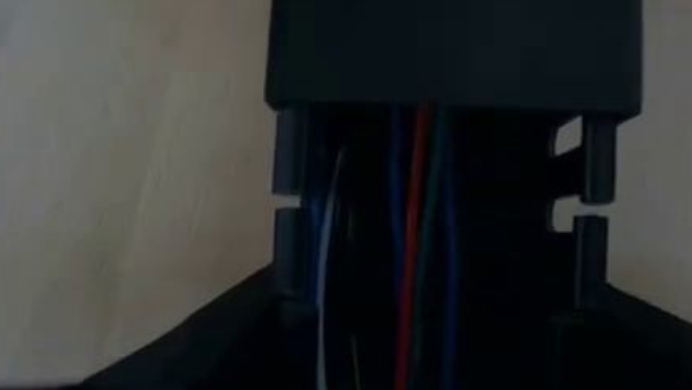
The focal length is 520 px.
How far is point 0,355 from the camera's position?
0.125m

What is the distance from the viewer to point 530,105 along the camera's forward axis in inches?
2.75

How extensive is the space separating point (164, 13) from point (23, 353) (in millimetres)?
87

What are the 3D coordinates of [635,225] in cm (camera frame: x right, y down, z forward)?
(6.4, 0.7, 11.1)

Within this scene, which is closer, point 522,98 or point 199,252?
point 522,98

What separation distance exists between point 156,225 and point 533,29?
93 mm

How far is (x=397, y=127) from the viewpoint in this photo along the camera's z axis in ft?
0.269

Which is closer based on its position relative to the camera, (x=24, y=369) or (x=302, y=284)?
(x=302, y=284)

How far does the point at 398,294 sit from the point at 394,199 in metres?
0.015

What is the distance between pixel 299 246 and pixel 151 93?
2.74 inches

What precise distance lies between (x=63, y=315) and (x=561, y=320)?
109 millimetres

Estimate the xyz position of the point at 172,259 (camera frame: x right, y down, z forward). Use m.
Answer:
(-0.040, 0.015, 0.122)

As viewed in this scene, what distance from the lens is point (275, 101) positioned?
0.074 m

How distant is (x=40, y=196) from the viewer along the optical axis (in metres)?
0.127

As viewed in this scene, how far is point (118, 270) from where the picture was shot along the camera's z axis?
0.406 feet

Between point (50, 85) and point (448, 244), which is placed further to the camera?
point (50, 85)

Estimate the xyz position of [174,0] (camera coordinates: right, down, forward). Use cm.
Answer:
(-4.2, -4.7, 12.7)

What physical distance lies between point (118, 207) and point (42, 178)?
0.067 feet

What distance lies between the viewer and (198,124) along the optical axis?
124mm

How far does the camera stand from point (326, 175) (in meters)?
0.083

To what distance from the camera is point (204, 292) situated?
0.397ft
